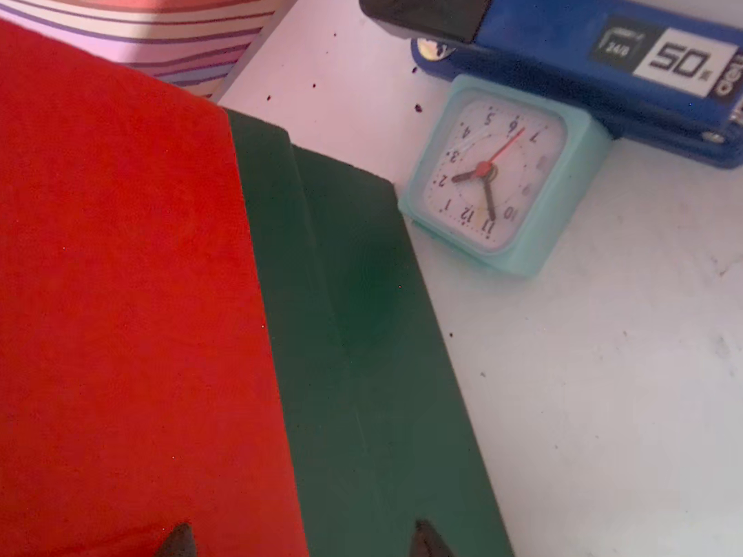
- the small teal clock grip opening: 6.4 cm.
